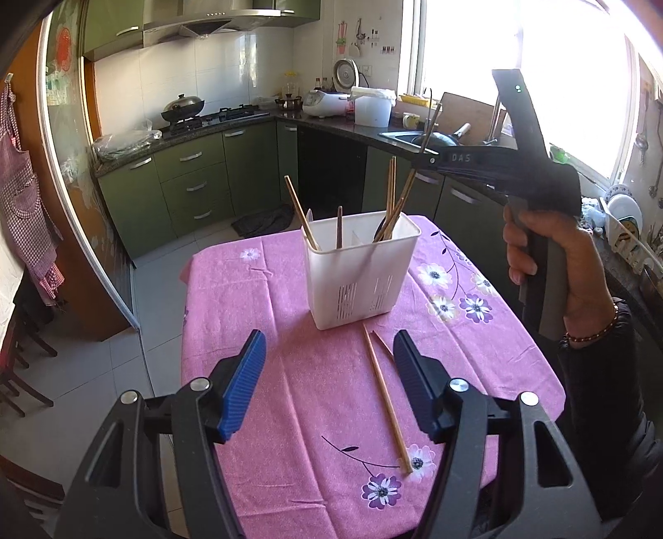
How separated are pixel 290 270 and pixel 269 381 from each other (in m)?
0.22

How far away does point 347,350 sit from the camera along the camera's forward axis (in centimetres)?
36.0

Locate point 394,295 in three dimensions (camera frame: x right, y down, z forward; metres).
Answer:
(0.101, 0.036, 0.381)

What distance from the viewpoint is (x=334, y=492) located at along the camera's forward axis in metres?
0.21

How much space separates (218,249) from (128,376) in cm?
104.5

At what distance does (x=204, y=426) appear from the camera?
0.214 feet

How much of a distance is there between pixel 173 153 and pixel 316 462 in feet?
5.49

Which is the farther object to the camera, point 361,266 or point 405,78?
point 405,78

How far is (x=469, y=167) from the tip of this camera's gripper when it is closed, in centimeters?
15.8

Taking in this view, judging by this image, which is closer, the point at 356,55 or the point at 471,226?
the point at 471,226

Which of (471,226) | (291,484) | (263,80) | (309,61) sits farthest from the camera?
(263,80)

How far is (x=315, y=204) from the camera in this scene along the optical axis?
1.63m

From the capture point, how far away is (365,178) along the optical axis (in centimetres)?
114.3

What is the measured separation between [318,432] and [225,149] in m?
1.69

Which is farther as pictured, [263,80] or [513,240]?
[263,80]

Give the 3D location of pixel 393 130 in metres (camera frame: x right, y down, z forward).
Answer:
(0.335, -0.738, 1.149)

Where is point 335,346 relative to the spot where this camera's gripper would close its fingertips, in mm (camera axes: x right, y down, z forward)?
(11, 74, 234)

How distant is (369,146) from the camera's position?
1026 mm

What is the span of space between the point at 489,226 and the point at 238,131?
1.54 m

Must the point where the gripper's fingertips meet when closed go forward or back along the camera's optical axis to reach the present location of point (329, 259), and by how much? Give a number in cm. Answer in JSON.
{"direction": "forward", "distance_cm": 15.0}

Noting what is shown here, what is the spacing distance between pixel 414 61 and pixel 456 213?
1.21 m

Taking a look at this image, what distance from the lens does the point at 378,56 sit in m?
1.23

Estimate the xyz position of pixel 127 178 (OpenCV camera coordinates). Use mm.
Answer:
(-1224, -573, 1108)

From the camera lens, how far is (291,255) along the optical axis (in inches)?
20.29

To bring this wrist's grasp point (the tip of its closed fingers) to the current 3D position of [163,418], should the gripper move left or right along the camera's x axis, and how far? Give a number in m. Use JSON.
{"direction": "left", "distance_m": 0.059}

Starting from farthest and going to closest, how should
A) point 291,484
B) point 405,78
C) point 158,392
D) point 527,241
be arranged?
point 405,78 > point 158,392 > point 291,484 > point 527,241

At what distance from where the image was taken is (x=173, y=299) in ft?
4.33
